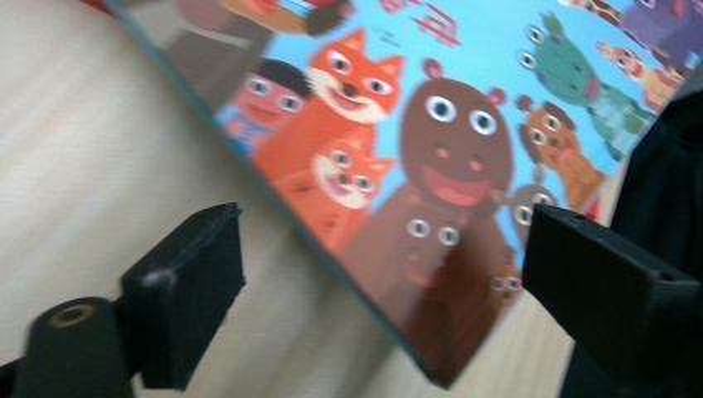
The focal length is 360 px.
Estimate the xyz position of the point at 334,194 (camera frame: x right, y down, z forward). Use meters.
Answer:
(-0.004, -0.001, 0.092)

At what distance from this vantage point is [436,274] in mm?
96

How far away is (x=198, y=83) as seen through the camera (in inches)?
3.88

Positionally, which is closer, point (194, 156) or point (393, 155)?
point (393, 155)

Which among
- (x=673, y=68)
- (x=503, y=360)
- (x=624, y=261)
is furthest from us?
(x=673, y=68)

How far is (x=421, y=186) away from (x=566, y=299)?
0.142 ft

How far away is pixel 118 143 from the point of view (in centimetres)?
12.0

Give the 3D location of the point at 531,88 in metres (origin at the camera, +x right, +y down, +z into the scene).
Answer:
(0.063, -0.039, 0.126)

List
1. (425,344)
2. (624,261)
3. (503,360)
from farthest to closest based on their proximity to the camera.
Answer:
(503,360) > (425,344) > (624,261)

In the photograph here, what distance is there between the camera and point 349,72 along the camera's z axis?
100 mm

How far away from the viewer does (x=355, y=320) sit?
0.421 ft

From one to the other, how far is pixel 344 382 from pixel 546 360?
0.085 m

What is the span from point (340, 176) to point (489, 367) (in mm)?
101

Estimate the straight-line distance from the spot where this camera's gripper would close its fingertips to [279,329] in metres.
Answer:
0.050

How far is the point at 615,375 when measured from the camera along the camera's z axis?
2.64 inches

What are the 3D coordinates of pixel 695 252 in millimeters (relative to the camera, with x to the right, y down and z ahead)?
(242, 38, 251)

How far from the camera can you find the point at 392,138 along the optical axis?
0.327ft

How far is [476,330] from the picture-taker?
0.096m

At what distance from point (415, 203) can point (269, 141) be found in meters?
0.044

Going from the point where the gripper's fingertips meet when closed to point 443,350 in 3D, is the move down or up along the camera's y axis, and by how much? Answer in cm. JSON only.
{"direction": "down", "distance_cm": 3.2}

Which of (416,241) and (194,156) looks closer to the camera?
(416,241)

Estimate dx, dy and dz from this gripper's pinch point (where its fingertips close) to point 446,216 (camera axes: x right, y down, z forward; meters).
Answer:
(0.017, -0.003, -0.014)

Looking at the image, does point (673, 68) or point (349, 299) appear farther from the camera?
point (673, 68)

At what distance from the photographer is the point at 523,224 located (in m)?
0.108

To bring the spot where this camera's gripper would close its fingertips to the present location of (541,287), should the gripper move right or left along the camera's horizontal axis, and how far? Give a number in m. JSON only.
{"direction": "right", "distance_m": 0.037}

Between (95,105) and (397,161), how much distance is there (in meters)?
0.104

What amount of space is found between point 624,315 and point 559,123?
0.082 meters
